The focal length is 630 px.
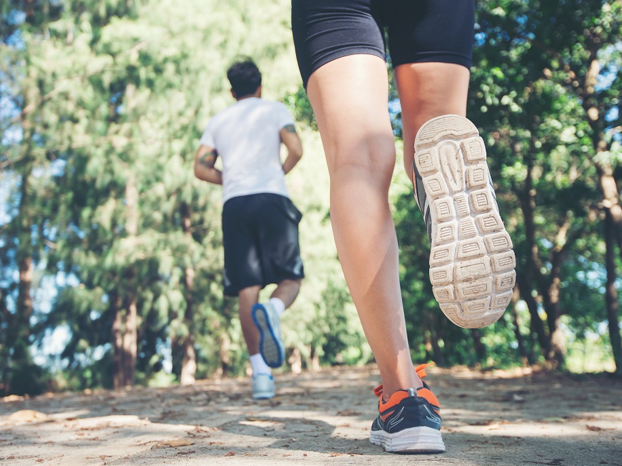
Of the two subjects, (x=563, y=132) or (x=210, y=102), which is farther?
(x=210, y=102)

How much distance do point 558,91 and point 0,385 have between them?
9.12 m

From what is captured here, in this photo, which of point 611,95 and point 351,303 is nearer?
point 611,95

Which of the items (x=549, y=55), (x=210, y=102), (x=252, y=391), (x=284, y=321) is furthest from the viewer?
(x=284, y=321)

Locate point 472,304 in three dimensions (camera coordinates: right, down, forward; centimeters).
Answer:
(35, 15, 137)

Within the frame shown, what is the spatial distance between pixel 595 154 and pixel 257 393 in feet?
18.3

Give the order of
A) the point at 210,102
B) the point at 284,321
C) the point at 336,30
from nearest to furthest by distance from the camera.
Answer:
the point at 336,30 < the point at 210,102 < the point at 284,321

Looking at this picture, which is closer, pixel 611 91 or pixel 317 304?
pixel 611 91

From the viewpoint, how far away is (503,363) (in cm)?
1204

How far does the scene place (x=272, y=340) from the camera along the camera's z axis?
3048 millimetres

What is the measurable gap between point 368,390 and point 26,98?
254 inches

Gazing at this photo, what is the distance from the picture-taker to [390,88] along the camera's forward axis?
25.9ft

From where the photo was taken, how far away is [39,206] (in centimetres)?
889

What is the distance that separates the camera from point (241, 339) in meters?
13.7

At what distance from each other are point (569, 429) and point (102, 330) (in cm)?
1174

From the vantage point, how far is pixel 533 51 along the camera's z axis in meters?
6.51

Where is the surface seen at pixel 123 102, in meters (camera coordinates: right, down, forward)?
(-3.12, -2.18, 10.48)

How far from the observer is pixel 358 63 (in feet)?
5.56

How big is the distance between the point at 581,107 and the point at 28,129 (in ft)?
23.0

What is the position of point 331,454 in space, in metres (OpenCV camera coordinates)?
(0.05, 0.53, 1.52)

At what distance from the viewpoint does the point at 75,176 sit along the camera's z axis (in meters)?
9.27

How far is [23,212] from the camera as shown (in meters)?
8.73

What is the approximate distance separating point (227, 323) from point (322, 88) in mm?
11836
